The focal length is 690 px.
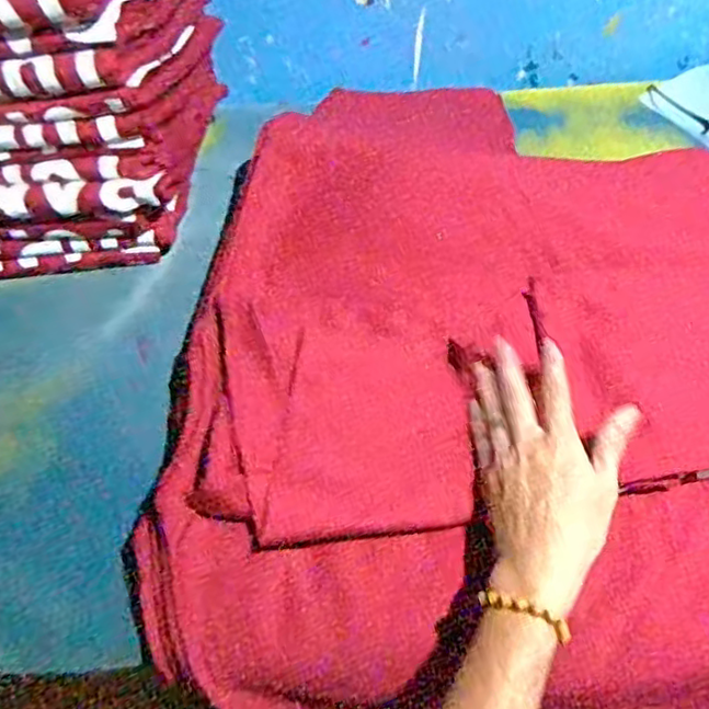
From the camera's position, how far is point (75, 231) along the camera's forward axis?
0.73 metres

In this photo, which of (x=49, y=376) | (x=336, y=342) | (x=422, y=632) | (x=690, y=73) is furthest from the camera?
(x=690, y=73)

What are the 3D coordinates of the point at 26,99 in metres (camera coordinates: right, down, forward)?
(-0.271, -0.222, 0.644)

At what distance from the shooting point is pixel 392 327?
587 mm

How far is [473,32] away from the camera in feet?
2.74

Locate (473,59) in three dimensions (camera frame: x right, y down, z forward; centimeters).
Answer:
(16.1, -38.2, 86.1)

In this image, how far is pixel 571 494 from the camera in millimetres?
438

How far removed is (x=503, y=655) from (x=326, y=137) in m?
0.53

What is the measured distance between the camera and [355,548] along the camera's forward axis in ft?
1.64

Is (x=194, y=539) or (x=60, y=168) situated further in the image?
(x=60, y=168)

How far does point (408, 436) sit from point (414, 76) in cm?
54.0

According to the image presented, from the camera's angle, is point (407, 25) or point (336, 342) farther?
point (407, 25)

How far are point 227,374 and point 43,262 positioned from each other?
30.6 cm

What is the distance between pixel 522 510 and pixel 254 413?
21.7 centimetres

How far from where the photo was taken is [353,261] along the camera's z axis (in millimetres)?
623

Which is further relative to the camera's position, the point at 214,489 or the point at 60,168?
the point at 60,168

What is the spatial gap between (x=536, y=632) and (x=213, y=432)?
27.1 centimetres

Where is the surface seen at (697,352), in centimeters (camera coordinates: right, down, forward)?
(29.2, -0.3, 53.8)

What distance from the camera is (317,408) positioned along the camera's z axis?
1.805ft

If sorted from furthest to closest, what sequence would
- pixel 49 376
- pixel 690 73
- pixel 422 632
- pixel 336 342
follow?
pixel 690 73 > pixel 49 376 > pixel 336 342 > pixel 422 632

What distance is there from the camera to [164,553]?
0.52m

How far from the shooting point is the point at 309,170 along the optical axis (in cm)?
68.9

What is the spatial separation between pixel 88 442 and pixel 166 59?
1.222ft
